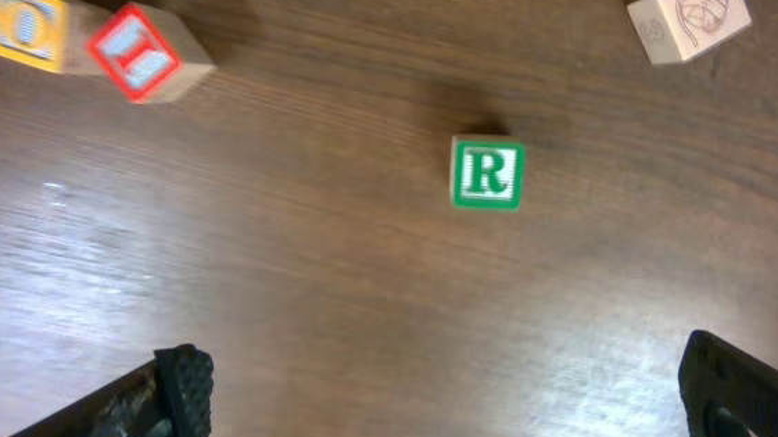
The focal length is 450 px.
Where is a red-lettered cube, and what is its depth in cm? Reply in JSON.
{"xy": [146, 49], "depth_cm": 18.6}
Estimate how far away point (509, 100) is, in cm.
22.0
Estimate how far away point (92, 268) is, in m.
0.245
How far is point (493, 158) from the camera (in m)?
0.196
